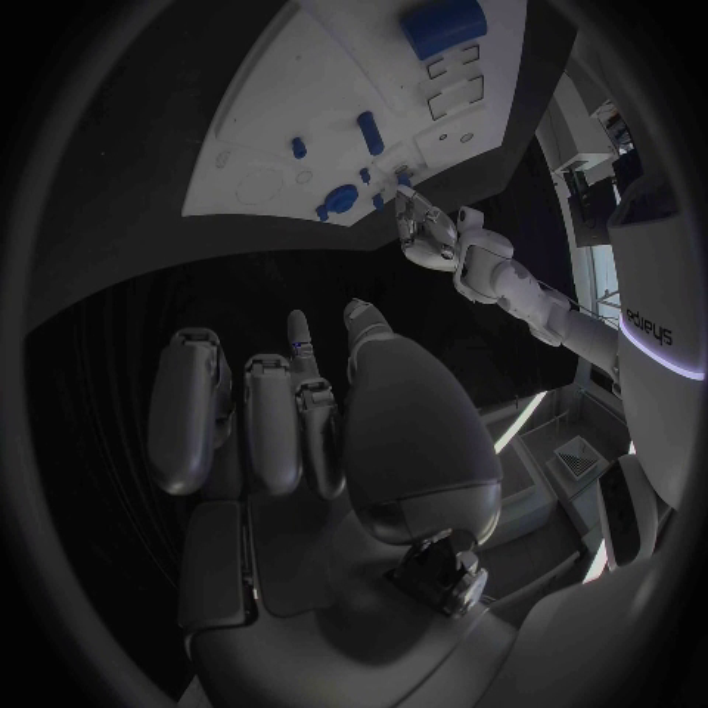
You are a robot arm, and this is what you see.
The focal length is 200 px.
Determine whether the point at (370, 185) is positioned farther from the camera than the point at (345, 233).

Nope

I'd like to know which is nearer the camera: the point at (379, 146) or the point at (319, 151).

point at (379, 146)

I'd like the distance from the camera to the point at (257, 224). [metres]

0.293

